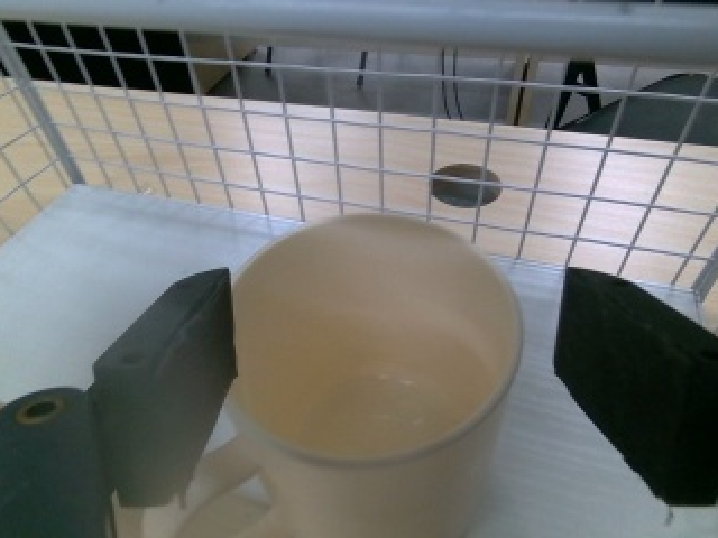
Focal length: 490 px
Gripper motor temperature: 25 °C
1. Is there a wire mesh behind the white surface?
Yes, a wire mesh runs along the back of the white surface.
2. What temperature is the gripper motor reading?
The gripper motor is reading 25 °C.
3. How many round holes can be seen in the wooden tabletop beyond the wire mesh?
There is one round hole in the wooden tabletop.
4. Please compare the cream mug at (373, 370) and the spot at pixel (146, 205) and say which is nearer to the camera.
cream mug at (373, 370)
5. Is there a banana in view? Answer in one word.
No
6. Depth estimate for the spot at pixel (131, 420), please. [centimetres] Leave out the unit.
6.6
